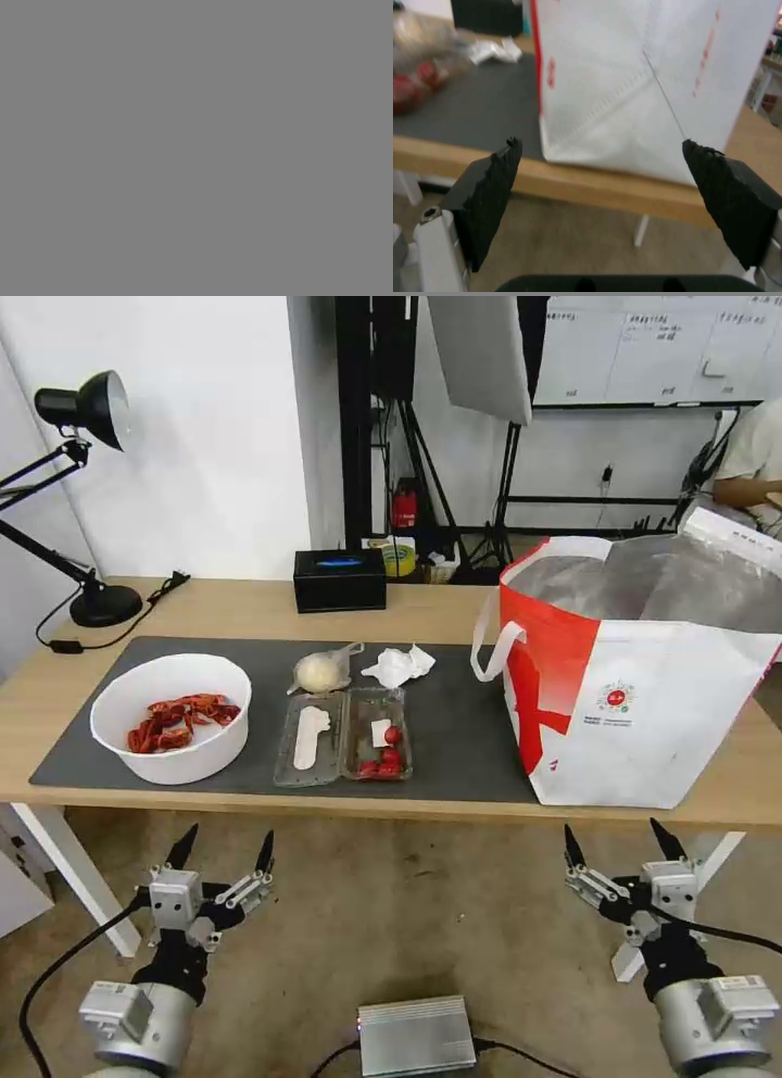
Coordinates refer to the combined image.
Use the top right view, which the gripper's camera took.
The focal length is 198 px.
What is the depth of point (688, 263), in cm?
108.3
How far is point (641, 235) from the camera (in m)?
1.106
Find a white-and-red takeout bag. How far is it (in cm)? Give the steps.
Pixel: (652, 80)
Edge pixels: (541, 93), (746, 93)
Size in the image = 746 - 541 = 205 px
Physical size ≈ 21.4 cm
Depth = focal length * physical size / size in the image = 198 * 21.4 / 205 = 20.7 cm
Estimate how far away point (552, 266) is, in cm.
95.5
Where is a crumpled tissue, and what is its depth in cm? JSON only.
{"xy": [492, 50], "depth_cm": 48.7}
